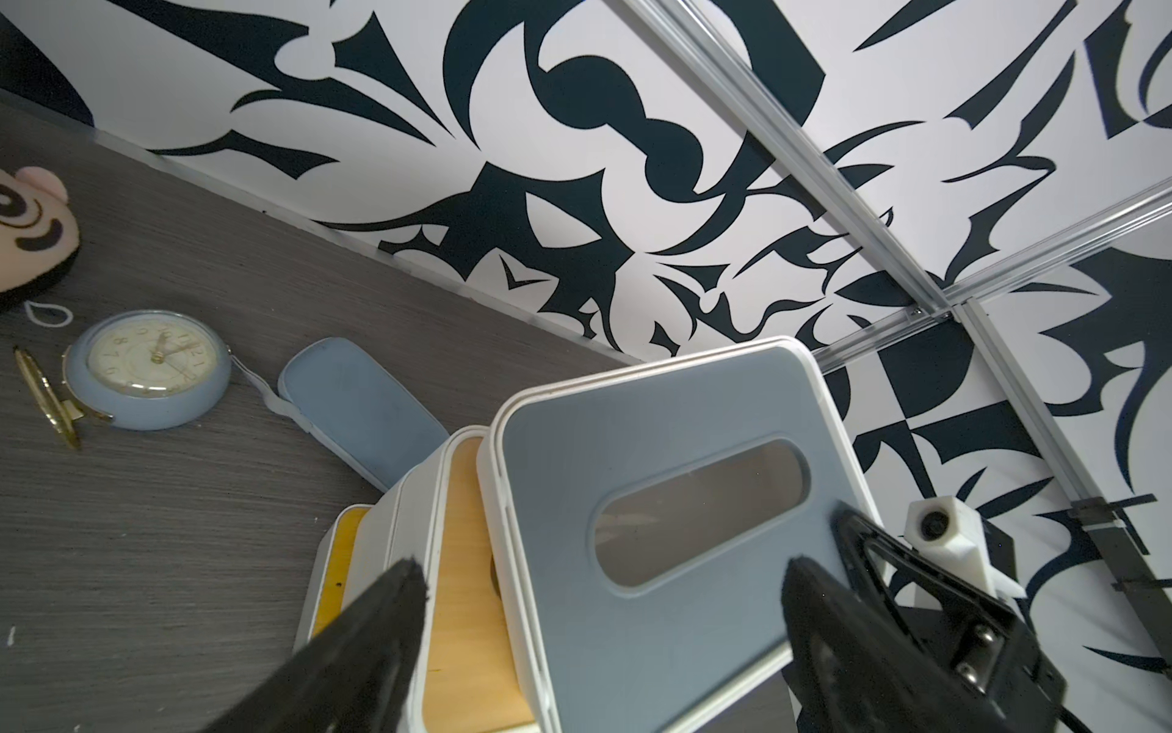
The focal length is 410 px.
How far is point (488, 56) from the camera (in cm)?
37.7
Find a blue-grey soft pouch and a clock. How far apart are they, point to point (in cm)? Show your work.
Blue-grey soft pouch: pixel (348, 403), depth ~ 39.4 cm
Clock: pixel (148, 364), depth ~ 30.8 cm
Difference in the image plane ~ 10.5 cm
Depth difference = 39.4 - 30.8 = 8.6 cm
Distance = sqrt(difference in the image plane**2 + depth difference**2) = sqrt(10.5**2 + 8.6**2) = 13.6 cm
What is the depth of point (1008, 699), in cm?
16.5
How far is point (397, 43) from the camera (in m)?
0.363
